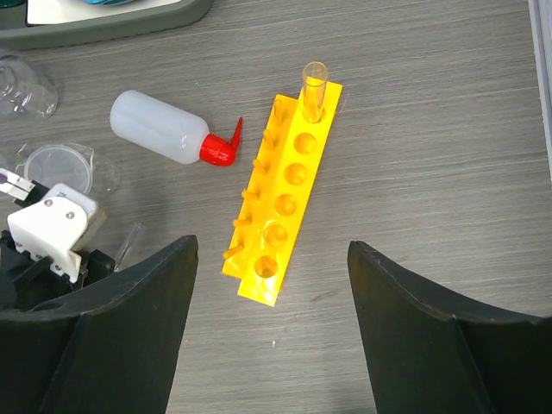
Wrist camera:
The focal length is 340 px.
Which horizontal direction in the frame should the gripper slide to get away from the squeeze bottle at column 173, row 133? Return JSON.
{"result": "right"}
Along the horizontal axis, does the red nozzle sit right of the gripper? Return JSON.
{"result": false}
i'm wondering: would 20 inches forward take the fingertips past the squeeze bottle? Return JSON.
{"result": true}
